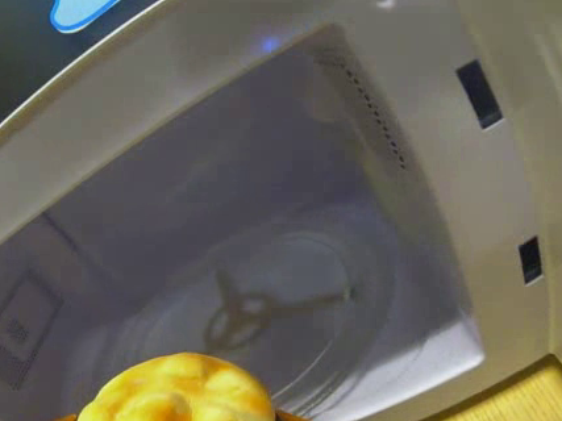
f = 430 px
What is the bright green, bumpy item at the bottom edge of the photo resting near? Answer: The bumpy item is yellow, not green, and it's in front of the open microwave.
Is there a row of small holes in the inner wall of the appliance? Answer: Yes, there is.
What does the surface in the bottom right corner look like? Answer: Light, yellowish wood
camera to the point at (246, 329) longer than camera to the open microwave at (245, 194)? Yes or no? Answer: no
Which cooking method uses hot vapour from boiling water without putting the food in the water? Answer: Steaming
